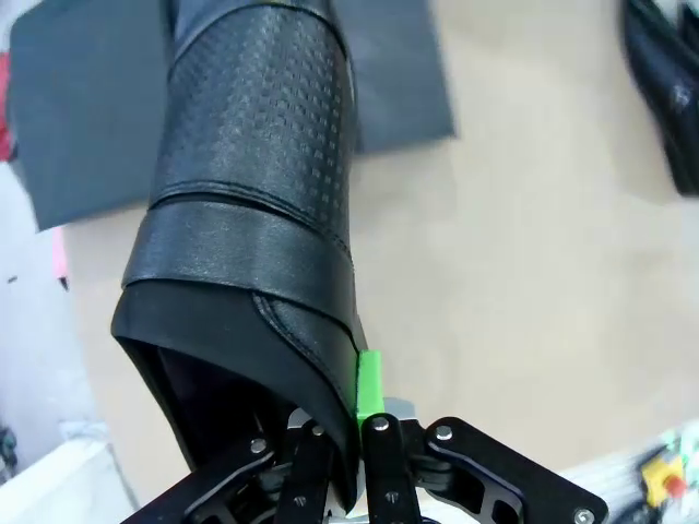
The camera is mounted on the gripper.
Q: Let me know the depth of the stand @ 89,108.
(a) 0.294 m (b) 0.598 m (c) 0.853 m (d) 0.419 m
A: a
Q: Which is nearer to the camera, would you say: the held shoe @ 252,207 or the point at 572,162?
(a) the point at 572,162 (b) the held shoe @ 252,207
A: b
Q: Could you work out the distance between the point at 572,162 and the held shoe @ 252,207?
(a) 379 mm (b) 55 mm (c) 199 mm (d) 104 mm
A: a
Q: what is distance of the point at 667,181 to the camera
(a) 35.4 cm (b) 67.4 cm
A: a
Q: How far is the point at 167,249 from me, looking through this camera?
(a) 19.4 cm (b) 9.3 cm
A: b
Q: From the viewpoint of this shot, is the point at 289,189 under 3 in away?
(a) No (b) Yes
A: a
